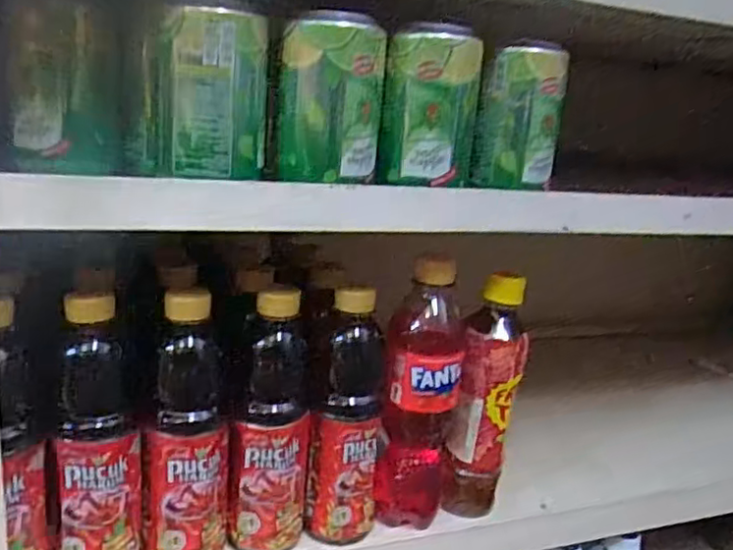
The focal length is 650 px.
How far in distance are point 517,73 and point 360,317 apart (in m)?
0.195

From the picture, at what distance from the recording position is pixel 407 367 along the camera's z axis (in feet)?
1.548

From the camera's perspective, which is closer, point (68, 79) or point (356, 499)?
point (68, 79)

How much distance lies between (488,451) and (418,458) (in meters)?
0.059

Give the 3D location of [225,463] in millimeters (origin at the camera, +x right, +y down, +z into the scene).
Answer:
(-98, 130, 454)

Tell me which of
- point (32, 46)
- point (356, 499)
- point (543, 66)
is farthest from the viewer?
point (356, 499)

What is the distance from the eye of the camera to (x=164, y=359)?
0.421 meters

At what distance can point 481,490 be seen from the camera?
534mm

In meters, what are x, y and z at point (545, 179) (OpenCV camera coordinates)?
(0.124, -0.066, 0.453)

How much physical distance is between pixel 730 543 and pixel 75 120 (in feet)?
2.774

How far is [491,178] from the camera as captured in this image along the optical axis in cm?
45.1

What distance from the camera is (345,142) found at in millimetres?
388

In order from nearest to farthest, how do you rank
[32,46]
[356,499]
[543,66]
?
[32,46], [543,66], [356,499]

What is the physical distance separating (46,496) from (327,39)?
1.083 feet

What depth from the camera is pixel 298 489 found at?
0.476 metres

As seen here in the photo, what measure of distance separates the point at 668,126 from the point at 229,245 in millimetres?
405

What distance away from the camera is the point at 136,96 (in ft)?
1.353

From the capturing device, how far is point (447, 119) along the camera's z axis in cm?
40.4

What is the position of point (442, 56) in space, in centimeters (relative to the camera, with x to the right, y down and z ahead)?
(4.6, -13.1, 39.2)

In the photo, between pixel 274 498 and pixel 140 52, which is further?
pixel 274 498

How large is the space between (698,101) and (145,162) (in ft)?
1.480

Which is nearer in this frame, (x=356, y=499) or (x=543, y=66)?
(x=543, y=66)

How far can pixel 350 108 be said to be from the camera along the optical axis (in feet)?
1.255
